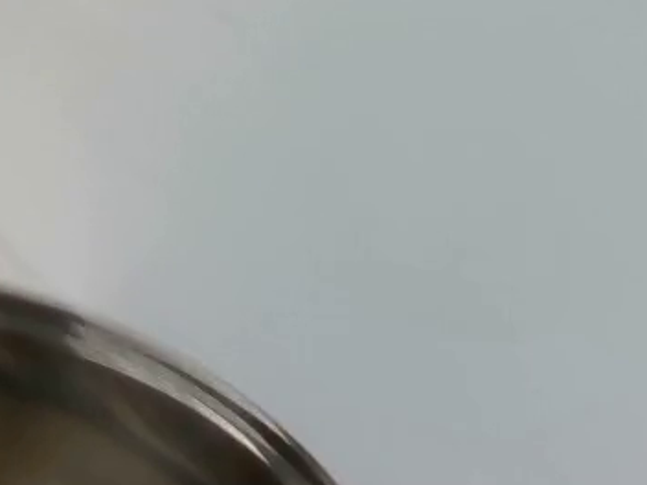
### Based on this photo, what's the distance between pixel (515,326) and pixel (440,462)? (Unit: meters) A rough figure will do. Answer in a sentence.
The estimated distance from pixel (440,462) to pixel (515,326) is 0.08 meters.

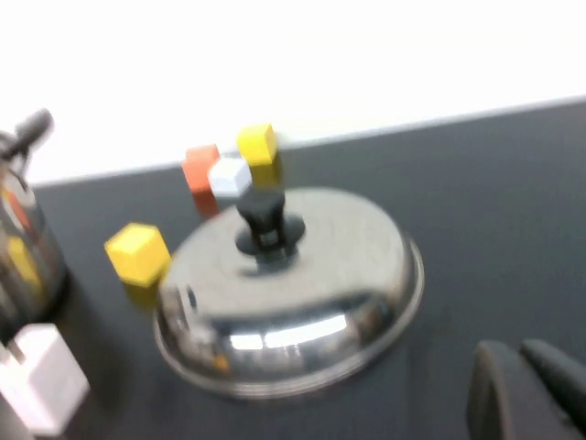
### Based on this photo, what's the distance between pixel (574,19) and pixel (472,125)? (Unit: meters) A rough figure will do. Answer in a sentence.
The estimated distance from pixel (472,125) to pixel (574,19) is 0.14 meters.

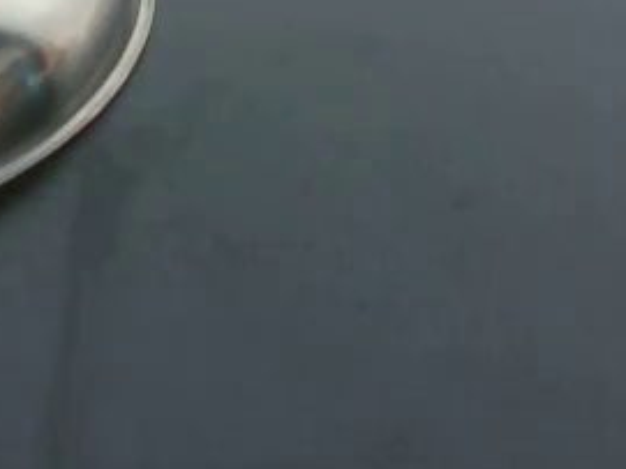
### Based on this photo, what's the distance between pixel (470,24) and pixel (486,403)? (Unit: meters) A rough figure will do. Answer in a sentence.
The estimated distance from pixel (486,403) to pixel (470,24) is 0.14 meters.

